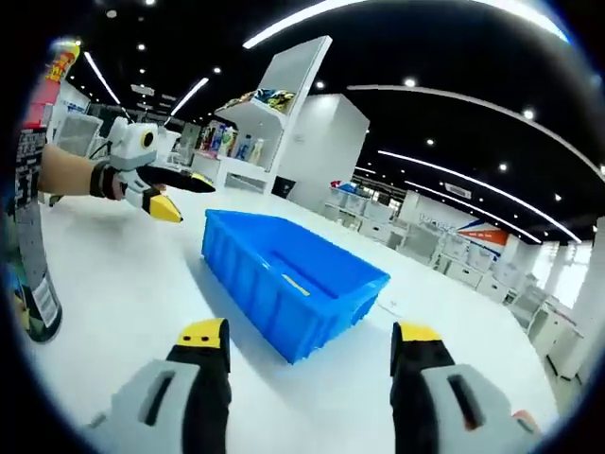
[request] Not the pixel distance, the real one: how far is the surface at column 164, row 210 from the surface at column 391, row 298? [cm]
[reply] Roughly 41.0 cm in a straight line.
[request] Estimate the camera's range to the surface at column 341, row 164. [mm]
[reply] 3315 mm.
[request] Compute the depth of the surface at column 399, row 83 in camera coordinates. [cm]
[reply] I'd estimate 218.6 cm.
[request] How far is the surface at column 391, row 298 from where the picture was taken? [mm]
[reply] Close to 371 mm.
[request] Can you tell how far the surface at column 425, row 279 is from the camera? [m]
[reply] About 0.595 m from the camera.
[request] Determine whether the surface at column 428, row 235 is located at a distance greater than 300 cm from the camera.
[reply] No
